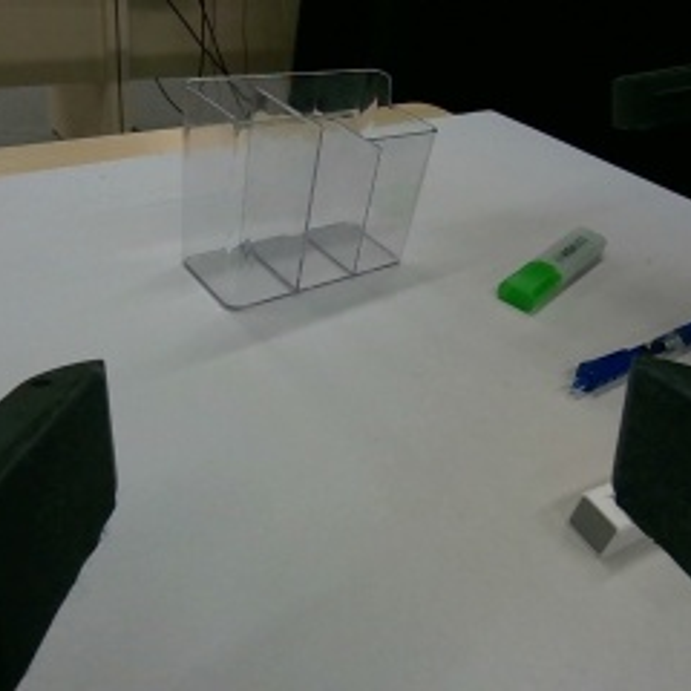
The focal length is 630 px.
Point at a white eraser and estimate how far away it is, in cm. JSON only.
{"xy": [597, 519], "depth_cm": 23.3}
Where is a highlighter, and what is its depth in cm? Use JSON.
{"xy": [548, 266], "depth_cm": 38.8}
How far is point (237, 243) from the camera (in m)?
0.301
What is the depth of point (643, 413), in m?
0.097
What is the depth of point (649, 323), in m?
0.380
